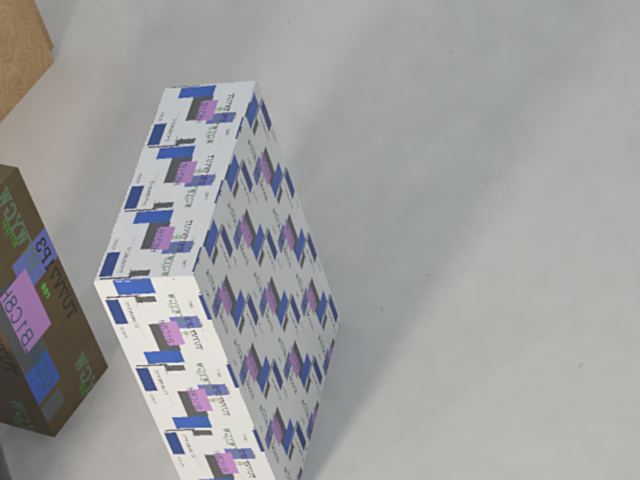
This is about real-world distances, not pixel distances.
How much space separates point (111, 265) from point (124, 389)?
0.254m

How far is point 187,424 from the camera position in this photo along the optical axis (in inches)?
51.76

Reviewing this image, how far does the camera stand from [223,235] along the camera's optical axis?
4.176 ft

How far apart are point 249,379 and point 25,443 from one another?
238 mm

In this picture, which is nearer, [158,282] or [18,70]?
[158,282]

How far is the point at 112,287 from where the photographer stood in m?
1.242

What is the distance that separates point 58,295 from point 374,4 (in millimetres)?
436

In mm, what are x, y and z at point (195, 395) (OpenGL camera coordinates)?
(-74, -93, -1295)

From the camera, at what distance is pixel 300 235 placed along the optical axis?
141.0cm

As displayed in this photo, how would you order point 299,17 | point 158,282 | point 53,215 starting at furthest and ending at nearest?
point 299,17, point 53,215, point 158,282

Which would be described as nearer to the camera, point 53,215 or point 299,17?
point 53,215

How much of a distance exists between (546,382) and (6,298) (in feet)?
1.153

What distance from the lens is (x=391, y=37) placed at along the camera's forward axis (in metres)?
1.708

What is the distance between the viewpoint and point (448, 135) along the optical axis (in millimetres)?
1600

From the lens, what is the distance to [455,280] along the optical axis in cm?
148.3

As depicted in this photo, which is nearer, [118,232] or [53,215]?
[118,232]

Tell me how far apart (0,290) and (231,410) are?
0.630 feet

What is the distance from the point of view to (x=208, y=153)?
130.3 centimetres

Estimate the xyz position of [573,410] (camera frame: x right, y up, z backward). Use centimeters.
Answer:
(16.0, -10.7, -136.7)

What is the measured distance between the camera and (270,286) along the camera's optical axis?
134.8 centimetres

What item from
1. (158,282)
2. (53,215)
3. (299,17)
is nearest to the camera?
(158,282)

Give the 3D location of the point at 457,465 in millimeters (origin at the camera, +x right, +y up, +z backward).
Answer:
(86, -141, -1358)

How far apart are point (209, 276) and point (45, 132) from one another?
0.520 meters
